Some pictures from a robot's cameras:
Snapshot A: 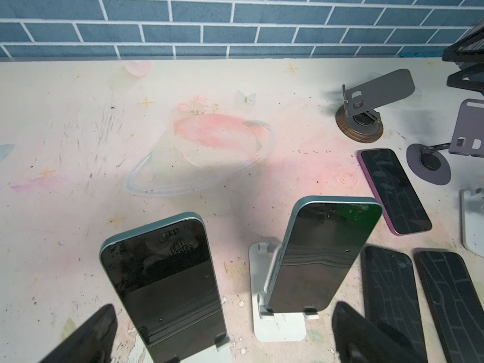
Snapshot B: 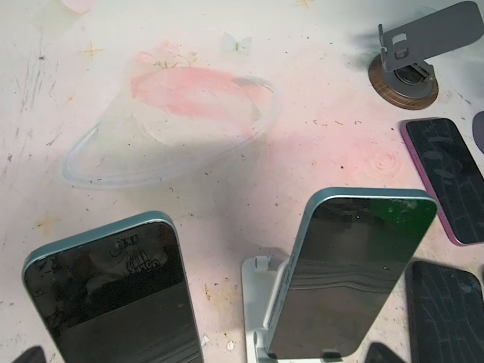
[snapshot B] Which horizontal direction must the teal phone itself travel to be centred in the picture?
right
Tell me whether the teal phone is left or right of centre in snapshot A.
left
